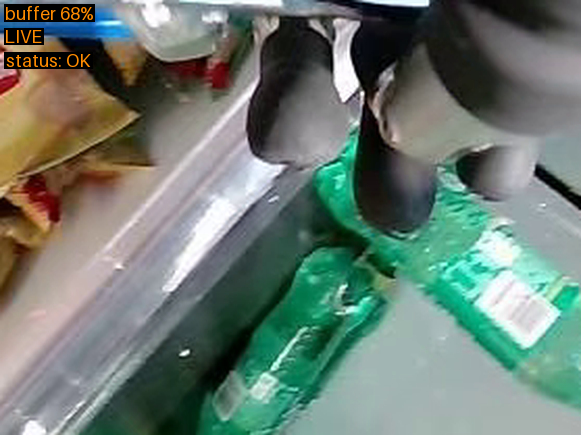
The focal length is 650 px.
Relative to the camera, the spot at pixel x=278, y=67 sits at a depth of 12.4 centimeters.
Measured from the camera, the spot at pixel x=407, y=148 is 10.2 centimeters away.
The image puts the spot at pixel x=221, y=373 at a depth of 41.1 centimeters.
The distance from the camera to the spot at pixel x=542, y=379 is 27.0 centimeters.
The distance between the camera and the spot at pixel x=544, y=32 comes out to 6.1 centimeters.
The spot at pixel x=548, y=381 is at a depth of 26.9 centimeters.
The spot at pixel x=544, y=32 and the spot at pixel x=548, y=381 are 23.9 centimeters apart.
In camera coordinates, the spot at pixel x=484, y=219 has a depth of 28.7 centimeters.
